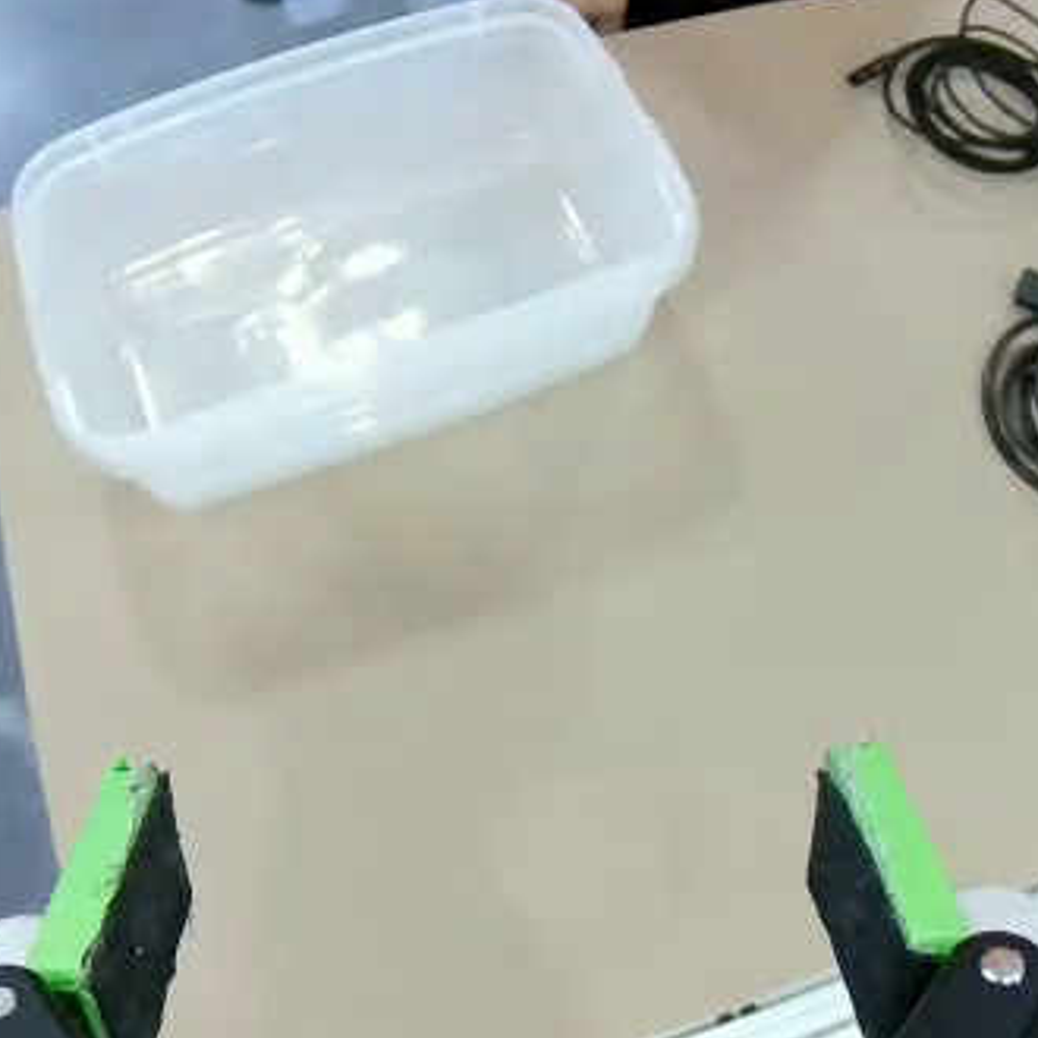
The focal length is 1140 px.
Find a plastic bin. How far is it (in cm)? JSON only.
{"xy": [382, 231], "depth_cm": 67.6}
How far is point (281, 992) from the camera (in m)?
0.512
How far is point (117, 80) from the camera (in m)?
1.969
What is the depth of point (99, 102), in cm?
194.8
